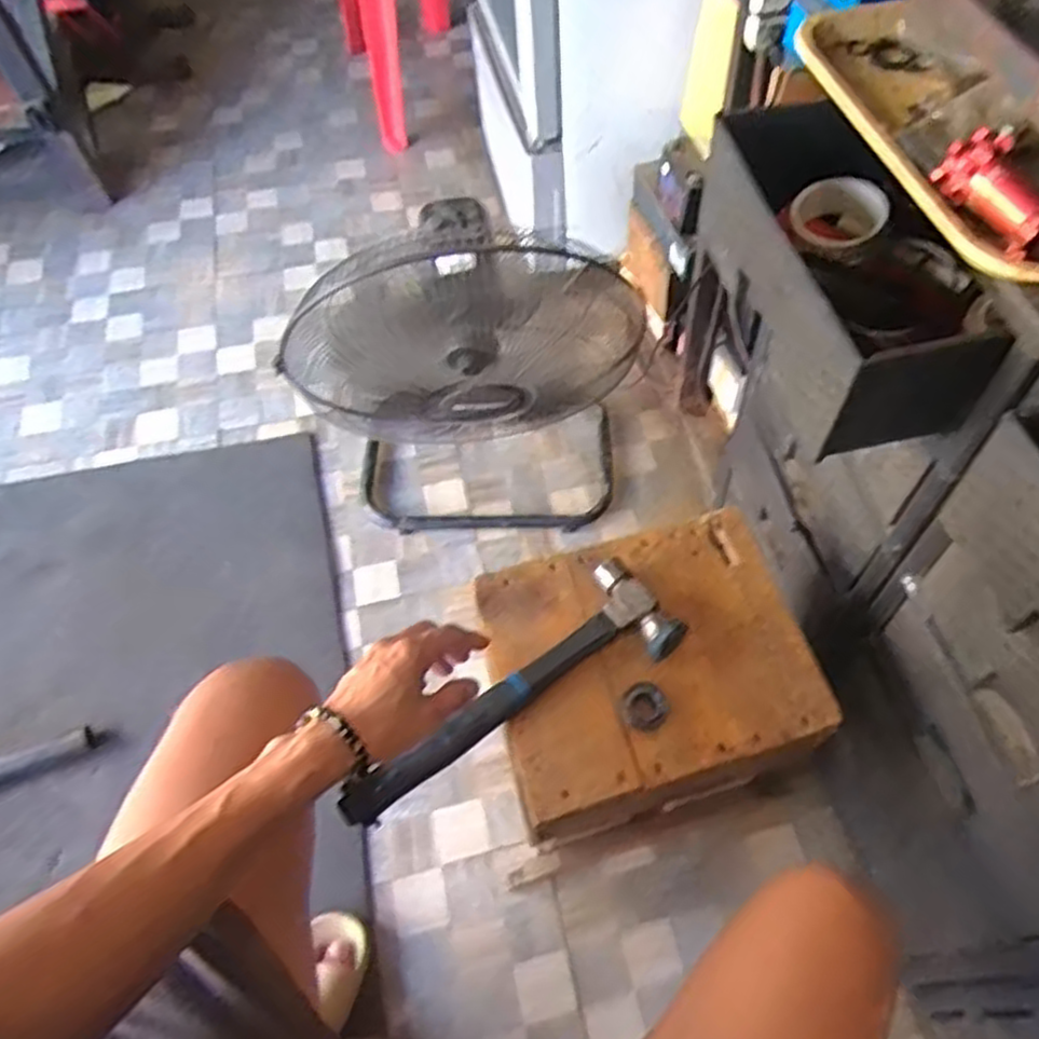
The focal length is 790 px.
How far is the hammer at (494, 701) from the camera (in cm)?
73.1
